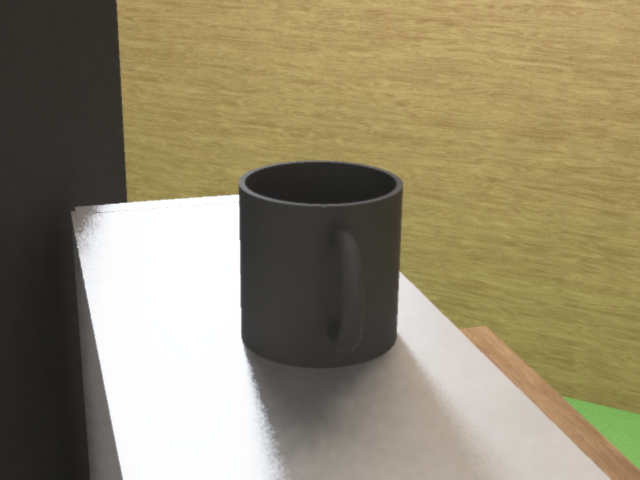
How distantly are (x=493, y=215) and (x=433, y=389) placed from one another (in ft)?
8.512

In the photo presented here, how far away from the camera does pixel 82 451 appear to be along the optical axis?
79.5 centimetres

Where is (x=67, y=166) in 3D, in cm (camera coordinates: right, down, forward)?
(-18.3, -5.3, 72.7)

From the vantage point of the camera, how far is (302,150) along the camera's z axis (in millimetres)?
3263

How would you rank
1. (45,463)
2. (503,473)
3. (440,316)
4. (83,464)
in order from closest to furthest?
(503,473), (440,316), (45,463), (83,464)

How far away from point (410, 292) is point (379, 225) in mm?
114

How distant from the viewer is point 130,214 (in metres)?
0.706

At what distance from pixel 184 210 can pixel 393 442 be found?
1.113 ft

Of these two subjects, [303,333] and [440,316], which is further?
[440,316]

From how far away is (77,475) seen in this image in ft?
2.591

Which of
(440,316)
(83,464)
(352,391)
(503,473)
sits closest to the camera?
(503,473)

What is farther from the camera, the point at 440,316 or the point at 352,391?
the point at 440,316

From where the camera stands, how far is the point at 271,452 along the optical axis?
411 mm

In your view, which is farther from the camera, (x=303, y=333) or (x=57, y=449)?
(x=57, y=449)

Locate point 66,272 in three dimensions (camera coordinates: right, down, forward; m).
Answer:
(-0.187, 0.024, 0.741)

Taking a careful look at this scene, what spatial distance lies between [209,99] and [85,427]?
2.661m

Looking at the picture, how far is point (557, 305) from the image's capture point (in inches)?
118.07

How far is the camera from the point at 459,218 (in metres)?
3.068

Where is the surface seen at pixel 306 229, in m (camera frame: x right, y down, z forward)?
(-0.006, -0.005, 0.461)

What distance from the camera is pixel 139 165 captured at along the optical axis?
11.823 feet

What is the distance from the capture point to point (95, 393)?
56.7 cm

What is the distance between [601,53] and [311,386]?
245.6 cm

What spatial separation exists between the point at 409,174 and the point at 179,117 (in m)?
0.868
